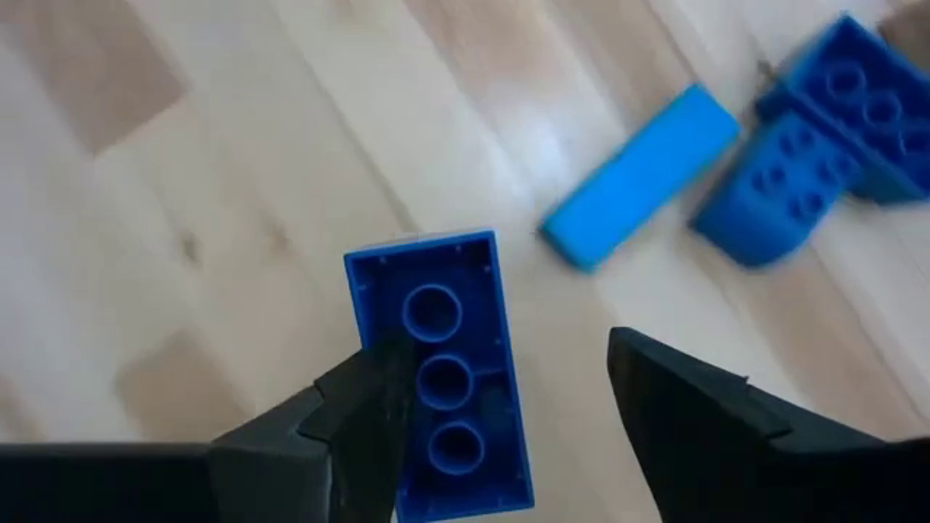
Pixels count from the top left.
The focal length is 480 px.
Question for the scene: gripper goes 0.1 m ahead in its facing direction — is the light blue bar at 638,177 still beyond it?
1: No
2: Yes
1
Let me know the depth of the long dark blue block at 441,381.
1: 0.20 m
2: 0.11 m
2
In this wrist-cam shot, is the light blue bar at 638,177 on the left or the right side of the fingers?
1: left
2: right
2
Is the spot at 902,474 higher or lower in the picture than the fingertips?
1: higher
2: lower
2
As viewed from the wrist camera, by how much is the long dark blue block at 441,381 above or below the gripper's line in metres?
0.01 m down
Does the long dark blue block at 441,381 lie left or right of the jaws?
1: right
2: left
2
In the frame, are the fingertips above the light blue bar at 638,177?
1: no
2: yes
1
